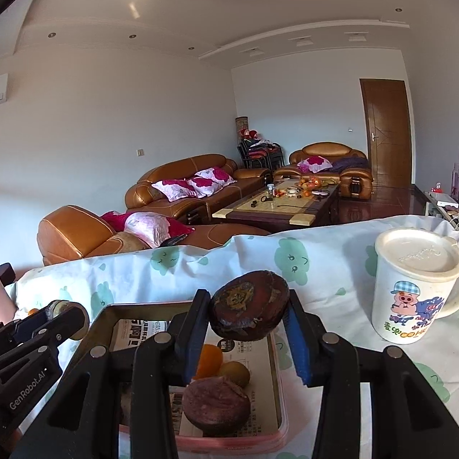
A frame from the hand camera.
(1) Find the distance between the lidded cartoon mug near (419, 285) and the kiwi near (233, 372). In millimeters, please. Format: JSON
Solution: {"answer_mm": 171}
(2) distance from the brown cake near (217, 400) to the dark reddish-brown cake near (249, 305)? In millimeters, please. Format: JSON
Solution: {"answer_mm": 80}
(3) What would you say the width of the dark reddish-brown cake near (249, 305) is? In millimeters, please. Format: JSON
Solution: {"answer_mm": 41}
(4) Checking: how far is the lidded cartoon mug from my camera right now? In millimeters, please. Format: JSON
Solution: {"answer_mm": 135}
